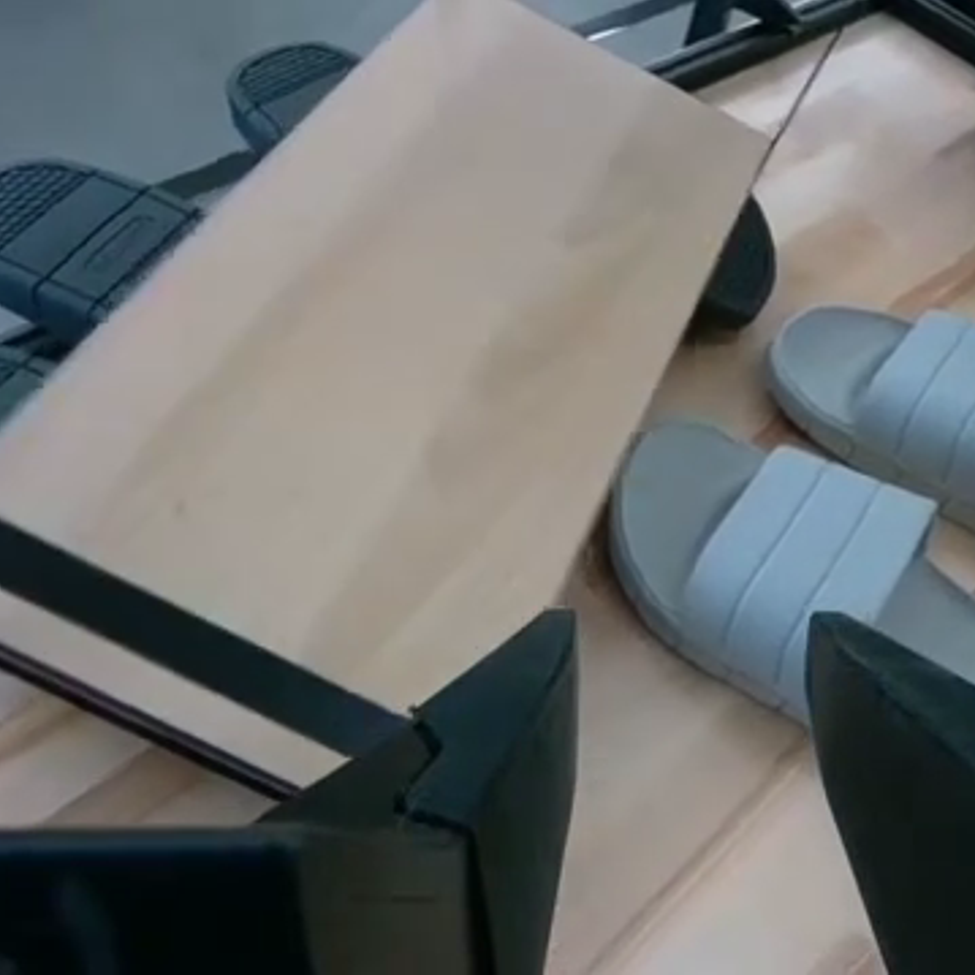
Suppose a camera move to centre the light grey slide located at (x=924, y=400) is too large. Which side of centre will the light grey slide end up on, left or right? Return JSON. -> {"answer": "left"}
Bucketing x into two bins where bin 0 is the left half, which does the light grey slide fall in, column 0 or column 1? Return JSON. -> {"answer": "column 1"}
